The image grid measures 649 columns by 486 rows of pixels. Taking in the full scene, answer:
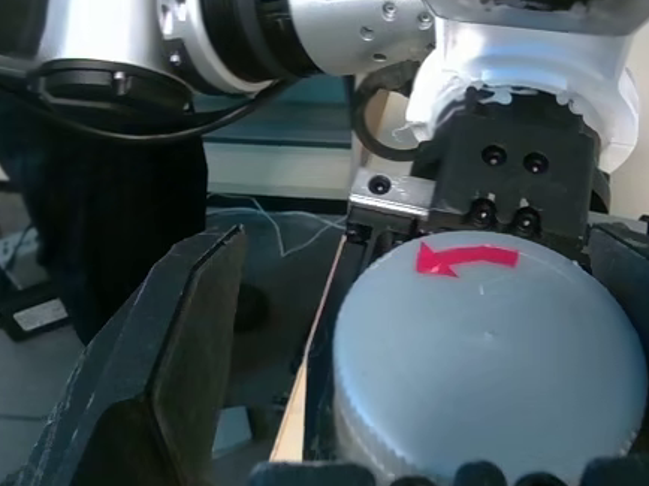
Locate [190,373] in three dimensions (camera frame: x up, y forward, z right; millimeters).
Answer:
(-21, 99, -22)

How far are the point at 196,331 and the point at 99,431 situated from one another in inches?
0.96

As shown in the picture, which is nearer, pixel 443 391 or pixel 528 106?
pixel 443 391

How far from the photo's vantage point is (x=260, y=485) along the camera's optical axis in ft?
0.205

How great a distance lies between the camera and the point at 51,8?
28.1 centimetres

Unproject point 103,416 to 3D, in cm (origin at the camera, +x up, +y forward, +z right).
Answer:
(-2.3, 8.3, -3.0)

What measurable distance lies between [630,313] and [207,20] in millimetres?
227

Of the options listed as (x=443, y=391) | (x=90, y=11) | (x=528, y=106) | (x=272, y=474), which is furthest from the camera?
(x=90, y=11)

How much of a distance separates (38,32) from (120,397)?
260mm

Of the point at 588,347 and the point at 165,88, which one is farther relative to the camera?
the point at 165,88

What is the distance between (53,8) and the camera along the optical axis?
0.921ft

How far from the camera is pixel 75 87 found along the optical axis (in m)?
0.282

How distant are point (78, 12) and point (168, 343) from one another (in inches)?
9.25

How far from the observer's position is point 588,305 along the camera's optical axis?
97 millimetres

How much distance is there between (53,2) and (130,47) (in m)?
0.043

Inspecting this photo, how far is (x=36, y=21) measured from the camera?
28.6 cm

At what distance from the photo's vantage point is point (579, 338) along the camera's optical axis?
0.304 feet

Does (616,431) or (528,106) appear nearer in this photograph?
(616,431)

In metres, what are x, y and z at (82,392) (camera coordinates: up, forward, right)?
(-0.021, 0.087, -0.034)

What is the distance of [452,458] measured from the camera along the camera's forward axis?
83 millimetres

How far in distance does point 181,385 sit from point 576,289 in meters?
0.067

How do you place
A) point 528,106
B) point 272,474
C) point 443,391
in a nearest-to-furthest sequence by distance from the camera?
point 272,474, point 443,391, point 528,106

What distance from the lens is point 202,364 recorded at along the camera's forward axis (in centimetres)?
10.4
